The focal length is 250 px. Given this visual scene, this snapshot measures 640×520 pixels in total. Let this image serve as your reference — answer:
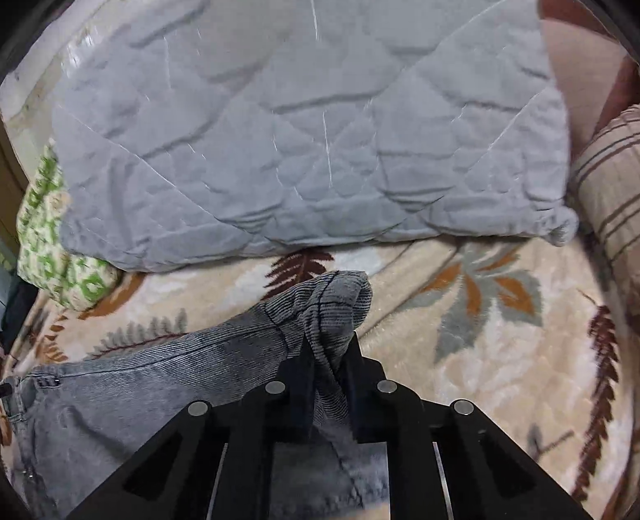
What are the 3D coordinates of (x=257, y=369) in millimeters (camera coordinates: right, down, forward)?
(-37, 64, 136)

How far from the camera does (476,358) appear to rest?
168 millimetres

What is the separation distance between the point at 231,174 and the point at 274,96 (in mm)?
70

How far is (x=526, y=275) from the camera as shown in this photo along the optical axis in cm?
20.1

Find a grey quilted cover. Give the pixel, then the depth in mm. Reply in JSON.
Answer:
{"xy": [305, 125], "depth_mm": 170}

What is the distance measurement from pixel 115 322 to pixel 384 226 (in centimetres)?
32.0

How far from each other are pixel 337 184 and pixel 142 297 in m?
0.28

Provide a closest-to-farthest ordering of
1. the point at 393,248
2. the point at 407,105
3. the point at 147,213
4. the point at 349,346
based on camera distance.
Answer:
the point at 349,346, the point at 407,105, the point at 147,213, the point at 393,248

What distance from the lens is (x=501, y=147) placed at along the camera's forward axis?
0.16 m

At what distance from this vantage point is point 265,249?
0.25m

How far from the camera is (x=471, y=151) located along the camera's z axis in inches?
6.45

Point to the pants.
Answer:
(165, 380)

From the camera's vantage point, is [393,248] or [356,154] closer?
[356,154]

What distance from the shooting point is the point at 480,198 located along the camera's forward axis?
0.599 ft

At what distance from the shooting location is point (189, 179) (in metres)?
0.19

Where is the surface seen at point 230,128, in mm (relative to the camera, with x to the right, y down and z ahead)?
(-71, -104, 171)

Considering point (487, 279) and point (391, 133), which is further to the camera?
point (487, 279)

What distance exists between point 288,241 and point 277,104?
12.5 centimetres

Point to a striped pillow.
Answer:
(615,182)

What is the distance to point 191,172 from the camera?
0.18 metres
